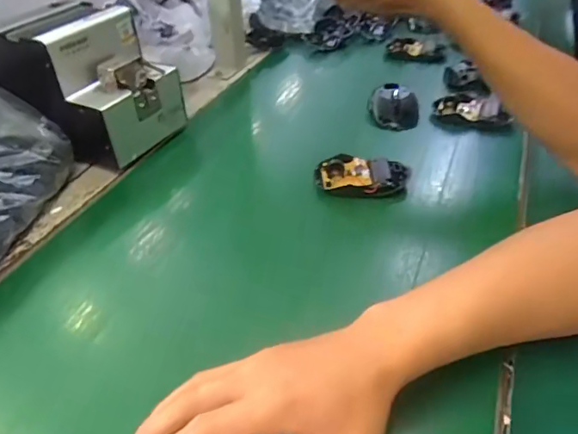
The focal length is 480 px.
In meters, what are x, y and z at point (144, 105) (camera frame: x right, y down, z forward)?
(-0.164, -0.126, 0.534)

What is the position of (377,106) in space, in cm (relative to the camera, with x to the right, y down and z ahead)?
(10.9, -13.7, 59.9)

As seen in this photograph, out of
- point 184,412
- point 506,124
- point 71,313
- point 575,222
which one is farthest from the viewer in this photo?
point 506,124

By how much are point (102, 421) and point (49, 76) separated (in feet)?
1.251

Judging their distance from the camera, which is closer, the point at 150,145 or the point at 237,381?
the point at 237,381

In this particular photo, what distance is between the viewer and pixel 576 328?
33.7 centimetres

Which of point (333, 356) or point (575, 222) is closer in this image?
point (333, 356)

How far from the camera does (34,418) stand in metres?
0.506

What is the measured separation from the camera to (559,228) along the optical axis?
1.129 ft

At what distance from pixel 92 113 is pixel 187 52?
31.5 centimetres

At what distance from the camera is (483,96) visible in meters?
0.631

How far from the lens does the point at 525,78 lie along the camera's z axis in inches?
17.35

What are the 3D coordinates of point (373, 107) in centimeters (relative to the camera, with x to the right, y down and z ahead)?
(10.4, -13.6, 59.8)

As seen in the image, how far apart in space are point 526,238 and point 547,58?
185 mm

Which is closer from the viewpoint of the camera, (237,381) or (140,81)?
(237,381)

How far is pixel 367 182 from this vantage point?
1.589 ft

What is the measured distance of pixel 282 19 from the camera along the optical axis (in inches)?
34.56

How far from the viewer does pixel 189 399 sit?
0.278 m

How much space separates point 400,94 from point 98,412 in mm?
526

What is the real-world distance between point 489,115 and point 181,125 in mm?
378

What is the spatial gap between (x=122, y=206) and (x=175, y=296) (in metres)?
0.118

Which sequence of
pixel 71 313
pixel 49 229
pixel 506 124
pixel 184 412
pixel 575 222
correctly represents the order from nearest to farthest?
pixel 184 412
pixel 575 222
pixel 49 229
pixel 71 313
pixel 506 124

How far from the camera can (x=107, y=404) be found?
1.770ft
